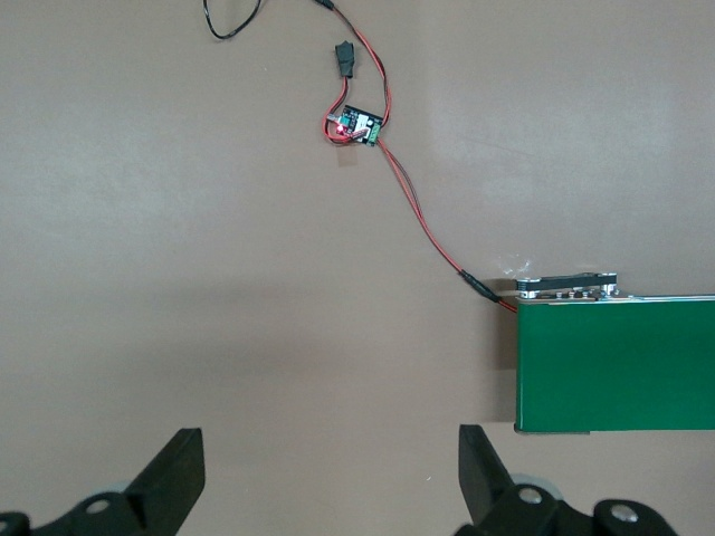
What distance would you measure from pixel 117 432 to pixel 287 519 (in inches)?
10.36

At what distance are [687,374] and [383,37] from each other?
51.4 cm

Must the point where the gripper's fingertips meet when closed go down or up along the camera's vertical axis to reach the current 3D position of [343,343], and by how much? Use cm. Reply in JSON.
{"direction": "down", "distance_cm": 2.9}

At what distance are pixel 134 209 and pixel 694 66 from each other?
69.5 cm

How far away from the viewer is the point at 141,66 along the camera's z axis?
0.53 meters

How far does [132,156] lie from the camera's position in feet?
1.77

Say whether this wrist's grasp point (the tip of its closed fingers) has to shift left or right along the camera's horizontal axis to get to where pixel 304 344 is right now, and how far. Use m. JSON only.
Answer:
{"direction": "left", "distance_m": 0.063}

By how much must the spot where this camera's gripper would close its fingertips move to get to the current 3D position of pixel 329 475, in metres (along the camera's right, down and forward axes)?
(-0.033, 0.212, 0.421)

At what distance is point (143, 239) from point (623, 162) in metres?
0.60

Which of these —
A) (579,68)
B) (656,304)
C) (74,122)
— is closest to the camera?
(656,304)

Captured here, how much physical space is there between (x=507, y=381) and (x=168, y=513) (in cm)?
50.3

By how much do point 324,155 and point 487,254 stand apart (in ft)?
0.77

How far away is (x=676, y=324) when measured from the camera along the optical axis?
46.5 cm

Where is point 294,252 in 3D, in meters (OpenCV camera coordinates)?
(-0.084, -0.025, 0.548)

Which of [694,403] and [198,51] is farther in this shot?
[198,51]

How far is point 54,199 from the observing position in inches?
21.74

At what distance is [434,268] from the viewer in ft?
1.78

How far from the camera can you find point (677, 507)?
0.57 m

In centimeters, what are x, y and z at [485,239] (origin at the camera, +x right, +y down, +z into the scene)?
(15.4, -4.1, 53.5)

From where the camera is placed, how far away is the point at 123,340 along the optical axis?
0.57 metres

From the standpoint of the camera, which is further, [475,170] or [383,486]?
[383,486]

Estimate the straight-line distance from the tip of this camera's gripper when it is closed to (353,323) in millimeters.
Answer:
392

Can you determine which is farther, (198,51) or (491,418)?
(491,418)

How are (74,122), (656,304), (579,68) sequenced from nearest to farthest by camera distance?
(656,304) → (579,68) → (74,122)

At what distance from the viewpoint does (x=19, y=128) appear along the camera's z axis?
543 mm

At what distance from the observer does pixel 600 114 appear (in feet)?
1.67

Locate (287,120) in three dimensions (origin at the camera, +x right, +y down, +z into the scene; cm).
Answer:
(-8.9, -18.7, 52.7)
